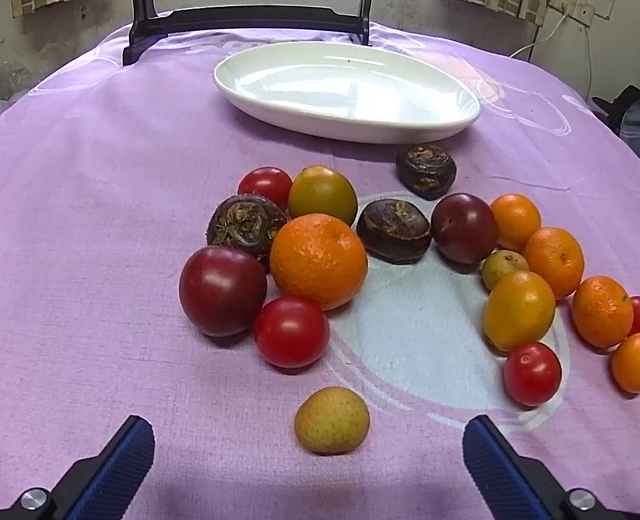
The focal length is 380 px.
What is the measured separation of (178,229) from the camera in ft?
0.695

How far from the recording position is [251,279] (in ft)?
0.504

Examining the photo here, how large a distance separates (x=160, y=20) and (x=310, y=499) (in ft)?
2.139

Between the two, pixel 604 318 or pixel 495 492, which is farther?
pixel 604 318

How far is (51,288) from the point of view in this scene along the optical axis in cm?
17.3

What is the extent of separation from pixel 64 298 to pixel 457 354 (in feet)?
0.679

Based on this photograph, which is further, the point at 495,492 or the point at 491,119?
the point at 491,119

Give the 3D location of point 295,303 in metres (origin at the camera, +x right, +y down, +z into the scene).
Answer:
(-0.010, 0.018, 0.153)

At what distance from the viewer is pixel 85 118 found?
12.13 inches

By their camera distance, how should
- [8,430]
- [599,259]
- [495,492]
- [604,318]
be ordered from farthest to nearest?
1. [599,259]
2. [604,318]
3. [8,430]
4. [495,492]

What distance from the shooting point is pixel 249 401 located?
5.76 inches

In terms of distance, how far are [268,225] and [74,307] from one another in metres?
0.112

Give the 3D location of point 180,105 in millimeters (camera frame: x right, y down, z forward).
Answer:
(-131, -153, 327)

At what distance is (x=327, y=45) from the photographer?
42.5 cm

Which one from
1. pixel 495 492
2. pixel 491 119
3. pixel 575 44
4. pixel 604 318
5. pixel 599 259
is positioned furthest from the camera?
pixel 575 44

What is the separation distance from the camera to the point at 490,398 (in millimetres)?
155

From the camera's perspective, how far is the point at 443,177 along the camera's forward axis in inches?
9.81

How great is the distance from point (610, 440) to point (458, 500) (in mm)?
104

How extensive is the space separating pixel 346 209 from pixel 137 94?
0.976ft

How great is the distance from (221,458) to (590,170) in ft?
1.492

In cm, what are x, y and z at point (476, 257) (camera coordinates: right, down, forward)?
(8.8, -0.3, 20.1)

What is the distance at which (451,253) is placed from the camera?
204 millimetres

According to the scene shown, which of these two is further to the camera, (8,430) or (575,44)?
(575,44)
